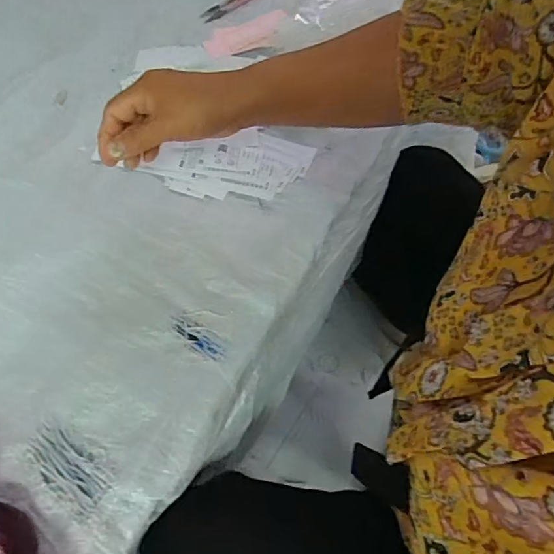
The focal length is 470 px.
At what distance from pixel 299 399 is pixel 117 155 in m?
0.656

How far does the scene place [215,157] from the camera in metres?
0.490

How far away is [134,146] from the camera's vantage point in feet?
1.217

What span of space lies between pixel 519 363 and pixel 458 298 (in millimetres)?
93

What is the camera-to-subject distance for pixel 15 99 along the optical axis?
0.516m

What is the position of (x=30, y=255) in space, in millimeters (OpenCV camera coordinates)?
(-245, -21, 427)

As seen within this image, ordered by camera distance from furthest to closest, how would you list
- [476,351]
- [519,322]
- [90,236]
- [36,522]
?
[90,236]
[36,522]
[476,351]
[519,322]

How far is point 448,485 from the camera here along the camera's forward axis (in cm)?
28.7

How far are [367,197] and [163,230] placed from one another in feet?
0.821

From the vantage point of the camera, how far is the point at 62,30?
56.0 centimetres

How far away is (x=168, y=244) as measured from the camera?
0.449 meters

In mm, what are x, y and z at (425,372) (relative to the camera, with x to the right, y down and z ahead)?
(94, 61, 349)

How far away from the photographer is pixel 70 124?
506 millimetres

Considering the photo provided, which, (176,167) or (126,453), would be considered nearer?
(126,453)

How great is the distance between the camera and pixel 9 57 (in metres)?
0.534

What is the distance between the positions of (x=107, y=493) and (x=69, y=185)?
1.004 ft

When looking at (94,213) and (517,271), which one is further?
(94,213)

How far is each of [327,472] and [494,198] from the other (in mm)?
658

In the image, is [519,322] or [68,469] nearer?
[519,322]

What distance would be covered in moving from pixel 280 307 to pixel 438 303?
0.429ft

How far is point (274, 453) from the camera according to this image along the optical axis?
0.868m

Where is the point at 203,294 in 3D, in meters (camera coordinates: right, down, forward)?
(-0.070, 0.014, 0.427)

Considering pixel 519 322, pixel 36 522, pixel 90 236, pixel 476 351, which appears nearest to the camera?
pixel 519 322
